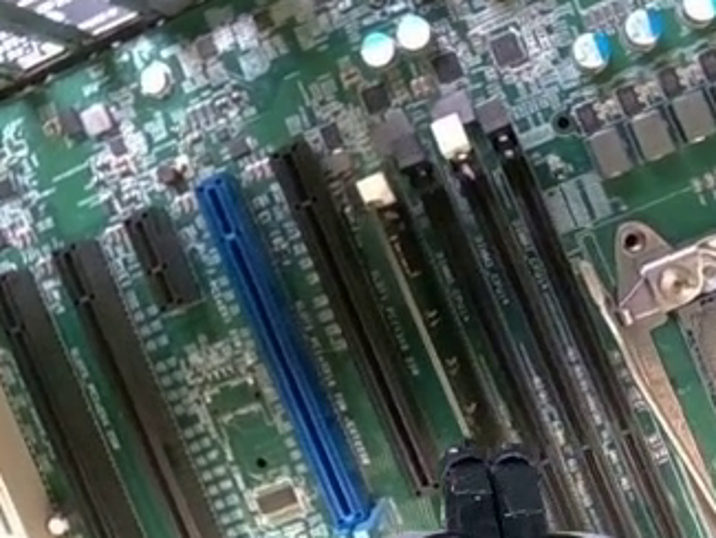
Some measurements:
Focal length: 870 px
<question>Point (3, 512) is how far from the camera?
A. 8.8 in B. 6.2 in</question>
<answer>A</answer>
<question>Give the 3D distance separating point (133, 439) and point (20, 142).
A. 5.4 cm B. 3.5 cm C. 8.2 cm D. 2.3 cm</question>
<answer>C</answer>
